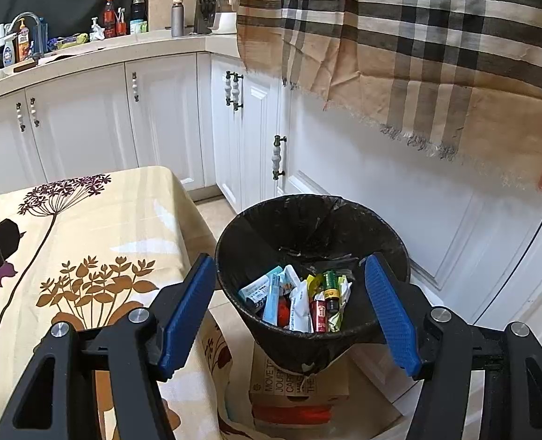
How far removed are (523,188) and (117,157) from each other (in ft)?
4.21

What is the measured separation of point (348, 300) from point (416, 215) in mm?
172

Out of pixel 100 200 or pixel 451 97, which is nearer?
pixel 451 97

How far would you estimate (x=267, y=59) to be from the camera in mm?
541

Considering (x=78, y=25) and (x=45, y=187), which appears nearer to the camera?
(x=45, y=187)

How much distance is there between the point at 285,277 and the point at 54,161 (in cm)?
109.0

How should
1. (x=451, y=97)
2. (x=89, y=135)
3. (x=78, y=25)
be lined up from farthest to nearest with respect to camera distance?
(x=78, y=25) → (x=89, y=135) → (x=451, y=97)

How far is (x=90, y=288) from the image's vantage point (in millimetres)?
234

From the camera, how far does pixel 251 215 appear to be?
469 millimetres

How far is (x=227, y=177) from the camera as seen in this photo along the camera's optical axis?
1205 mm

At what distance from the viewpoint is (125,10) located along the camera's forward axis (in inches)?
45.09

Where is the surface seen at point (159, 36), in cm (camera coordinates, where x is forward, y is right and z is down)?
(124.5, -63.0, -96.4)

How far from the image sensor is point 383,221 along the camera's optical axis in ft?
1.44

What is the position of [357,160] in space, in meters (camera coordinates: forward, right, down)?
(0.476, 0.149, -0.101)

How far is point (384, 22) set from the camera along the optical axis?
269mm

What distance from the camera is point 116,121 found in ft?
3.25

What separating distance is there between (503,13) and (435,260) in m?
0.35

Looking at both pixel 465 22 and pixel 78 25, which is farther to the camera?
pixel 78 25

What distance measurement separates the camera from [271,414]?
529 mm

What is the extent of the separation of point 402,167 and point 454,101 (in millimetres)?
154

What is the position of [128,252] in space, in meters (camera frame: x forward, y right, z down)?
(0.278, -0.150, 0.037)

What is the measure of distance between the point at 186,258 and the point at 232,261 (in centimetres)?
13.2

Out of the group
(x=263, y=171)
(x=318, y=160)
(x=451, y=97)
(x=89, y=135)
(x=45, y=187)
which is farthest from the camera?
(x=89, y=135)
